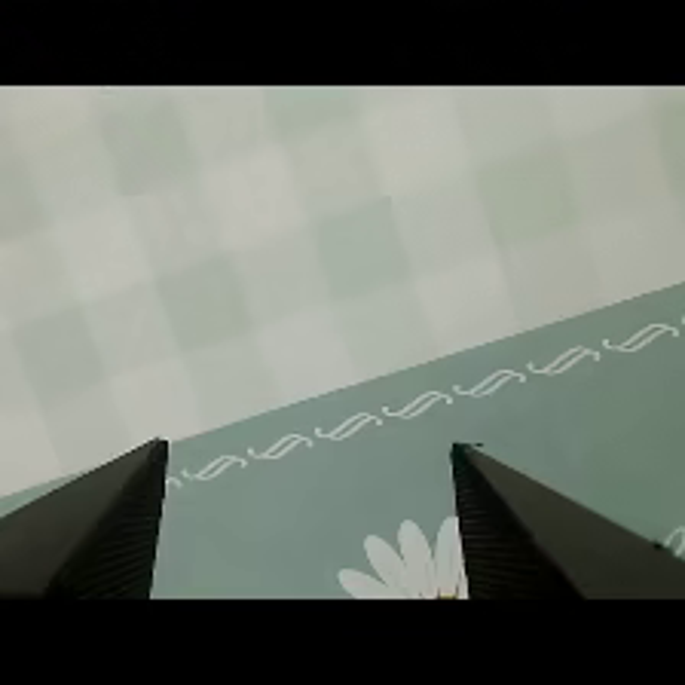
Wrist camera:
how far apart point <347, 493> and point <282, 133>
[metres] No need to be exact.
approx. 0.17 metres
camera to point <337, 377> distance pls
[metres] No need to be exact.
approx. 0.35 metres
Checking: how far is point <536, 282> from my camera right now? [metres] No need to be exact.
approx. 0.33 metres
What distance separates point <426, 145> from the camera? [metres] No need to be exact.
approx. 0.33 metres
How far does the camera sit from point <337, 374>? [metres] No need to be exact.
approx. 0.35 metres
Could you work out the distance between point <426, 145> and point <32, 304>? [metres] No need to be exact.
approx. 0.20 metres
